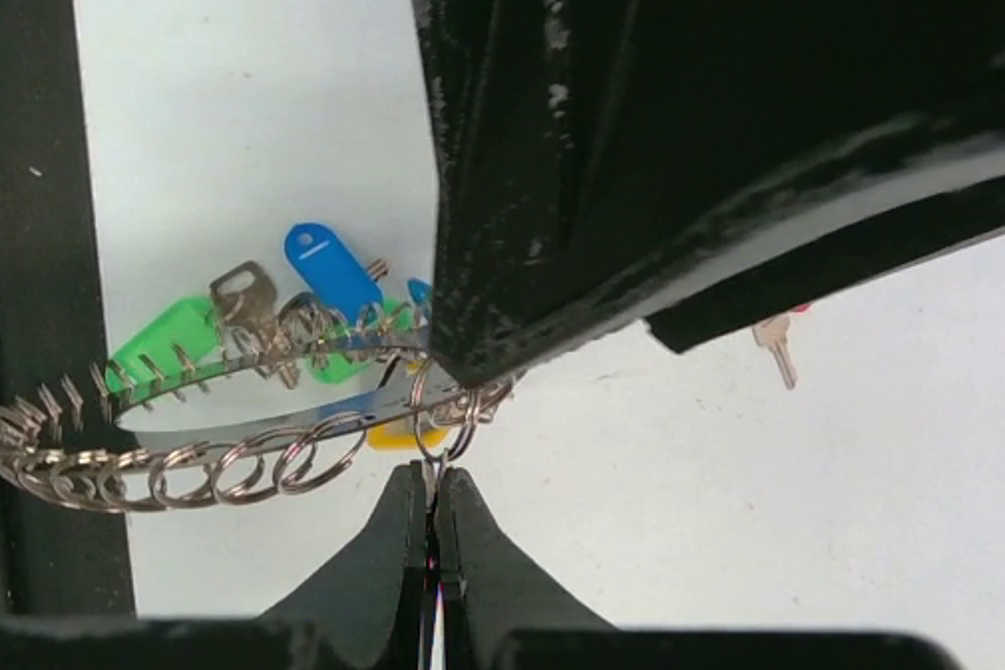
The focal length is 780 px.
**Counting items across the picture from one side, which side, left or right, should you count from for the blue tag seen at (341, 283) to be counted before the green key tag seen at (186, 325)?**
right

**If the robot was trying to centre the green key tag seen at (186, 325), did its aim overshoot to the left?**
no

**For the slowest grab of the blue tag seen at (341, 283), should the gripper parked at the right or left edge of the picture be used?**
right

